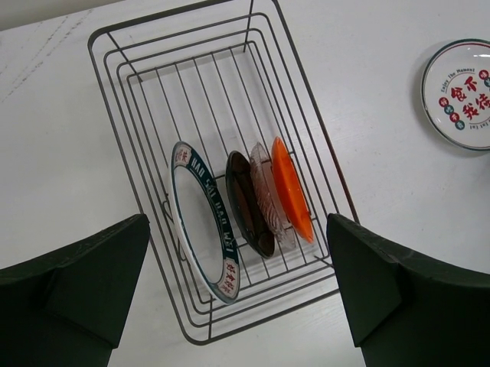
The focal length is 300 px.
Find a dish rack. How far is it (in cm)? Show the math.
Location: (207, 74)
Edges: (134, 193), (324, 128)
Span in pixels = √((324 - 134)² + (193 - 128)²) = 201 px
True span ≈ 32.4 cm
Depth = focal length × true span / span in pixels = 300 × 32.4 / 201 = 48.4 cm
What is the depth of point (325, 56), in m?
0.510
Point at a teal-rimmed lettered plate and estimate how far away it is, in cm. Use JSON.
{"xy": [201, 221], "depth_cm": 46.1}
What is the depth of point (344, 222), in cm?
12.9
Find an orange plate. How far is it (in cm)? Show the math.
Location: (286, 180)
Edges: (274, 141), (304, 237)
Span in pixels = √((304 - 274)² + (237 - 141)²) = 101 px
True span ≈ 12.6 cm
Depth = focal length × true span / span in pixels = 300 × 12.6 / 101 = 37.4 cm
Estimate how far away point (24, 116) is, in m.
0.452
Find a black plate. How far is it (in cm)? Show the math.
Location: (246, 209)
Edges: (229, 154), (264, 257)
Span in pixels = √((264 - 229)² + (257 - 154)²) = 109 px
True span ≈ 13.5 cm
Depth = focal length × true span / span in pixels = 300 × 13.5 / 109 = 37.2 cm
